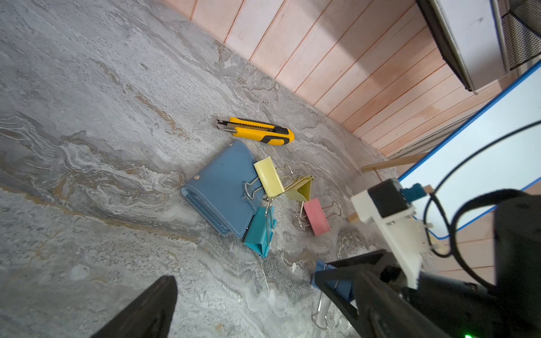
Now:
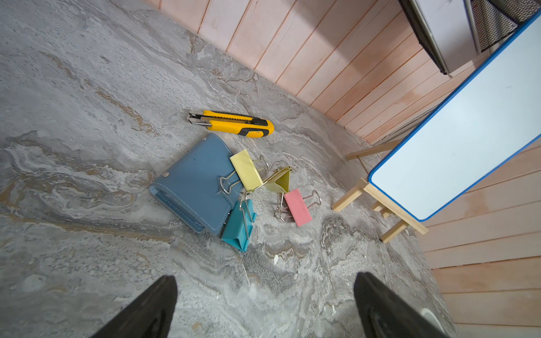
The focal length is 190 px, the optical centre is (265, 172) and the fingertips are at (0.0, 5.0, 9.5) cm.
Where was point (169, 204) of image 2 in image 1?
[197, 206]
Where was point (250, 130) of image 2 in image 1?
[271, 138]
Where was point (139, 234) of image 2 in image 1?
[170, 233]
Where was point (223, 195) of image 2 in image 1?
[247, 200]
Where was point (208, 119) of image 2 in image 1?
[234, 125]
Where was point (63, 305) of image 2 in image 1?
[104, 296]
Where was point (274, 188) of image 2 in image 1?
[294, 196]
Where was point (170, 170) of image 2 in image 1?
[200, 173]
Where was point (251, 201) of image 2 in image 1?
[272, 208]
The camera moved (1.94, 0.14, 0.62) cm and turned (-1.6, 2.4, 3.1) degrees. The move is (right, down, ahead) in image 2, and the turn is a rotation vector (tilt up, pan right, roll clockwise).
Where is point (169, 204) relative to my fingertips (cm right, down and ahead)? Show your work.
Same point in image 1: (197, 206)
Lens distortion: small
Corrected for the turn = (197, 206) rotated by (1.6, -2.4, -3.1) degrees = (190, 205)
Shift in x = 190 - 169 = 21 px
Pixels from centre = 190 - 265 = -75 px
Depth = (focal length · move right - pixels from centre · move ahead) / shift = (190 · 1.94 - (-75) · 0.62) / 21 = (368.6 - (-46.5)) / 21 = 415.1 / 21 = 19.8 cm
Right of the camera ≈ -10.1 cm
Down from the camera ≈ 3.1 cm
Offset = (right, down, depth) - fingertips = (-10.1, 3.1, 19.8) - (0.0, 5.0, 9.5) = (-10.1, -1.9, 10.3) cm
Between the fingers? no
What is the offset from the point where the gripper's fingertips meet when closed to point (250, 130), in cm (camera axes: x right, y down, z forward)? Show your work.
Same point in image 1: (271, 138)
Lens distortion: small, but non-square pixels can throw off triangulation
Depth by eye ≈ 30.3 cm
Right of the camera ≈ -2.5 cm
Down from the camera ≈ -6.3 cm
Offset = (right, down, depth) - fingertips = (-2.5, -6.3, 30.3) - (0.0, 5.0, 9.5) = (-2.5, -11.3, 20.8) cm
Between the fingers? no
